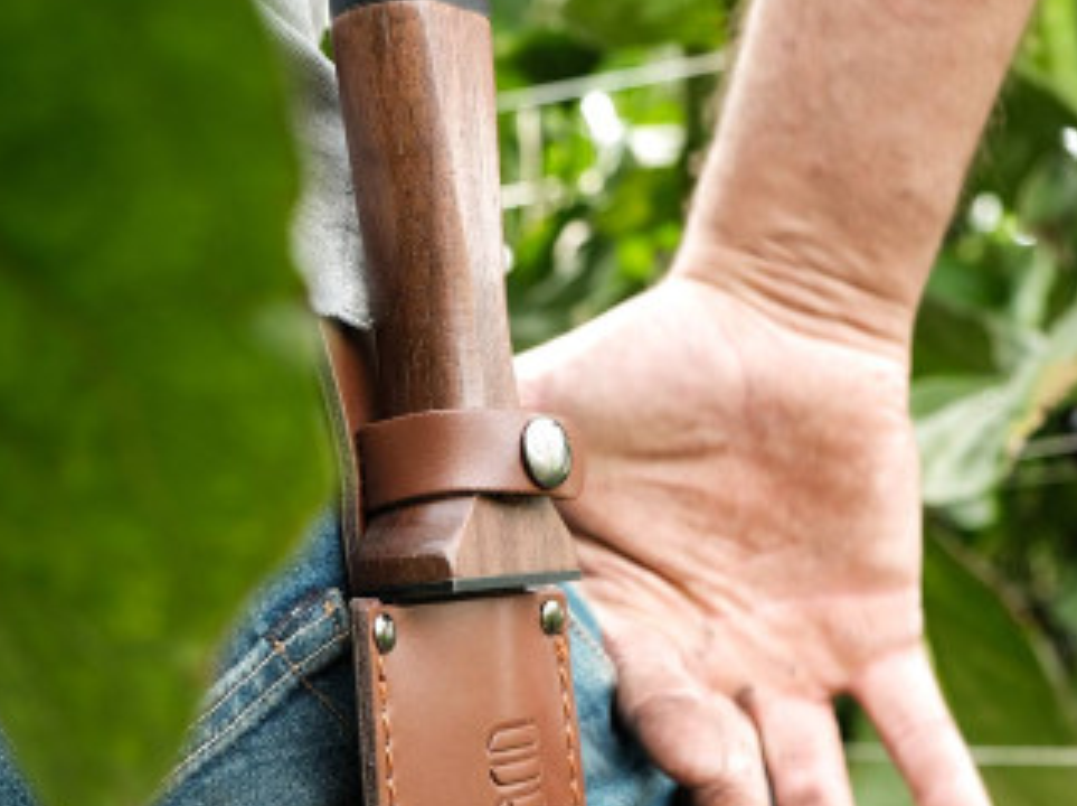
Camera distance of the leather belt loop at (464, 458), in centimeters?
It's 65.4 centimeters away.
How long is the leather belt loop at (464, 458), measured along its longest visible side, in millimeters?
I'd say 48 millimeters.
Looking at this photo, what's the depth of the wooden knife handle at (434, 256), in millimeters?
It's 659 millimeters away.
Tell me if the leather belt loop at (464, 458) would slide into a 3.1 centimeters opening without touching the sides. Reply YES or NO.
YES
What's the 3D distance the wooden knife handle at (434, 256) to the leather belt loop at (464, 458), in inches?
Roughly 1.8 inches.
